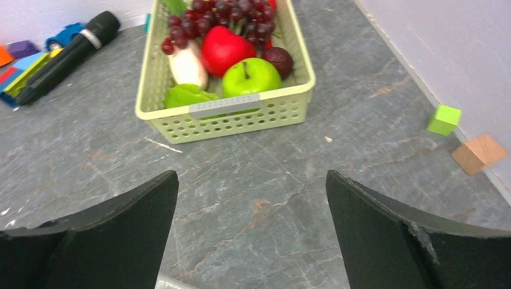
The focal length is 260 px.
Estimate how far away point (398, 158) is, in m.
0.317
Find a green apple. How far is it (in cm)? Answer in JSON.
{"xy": [247, 77], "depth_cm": 32.1}
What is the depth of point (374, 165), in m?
0.317
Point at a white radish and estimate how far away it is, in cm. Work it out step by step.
Pixel: (188, 65)
Edges: (171, 72), (202, 63)
Span in the image = √((202 - 171)² + (72 - 63)²) = 32 px
Real span ≈ 4.7 cm
Depth = focal length · real span / span in the image = 260 · 4.7 / 32 = 38.2 cm
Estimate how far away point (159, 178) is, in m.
0.125
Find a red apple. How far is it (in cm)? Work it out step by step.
Pixel: (226, 48)
Edges: (202, 61), (242, 37)
Span in the image = √((242 - 202)² + (61 - 37)²) = 47 px
Real span ≈ 6.5 cm
Depth = focal length · real span / span in the image = 260 · 6.5 / 47 = 36.0 cm
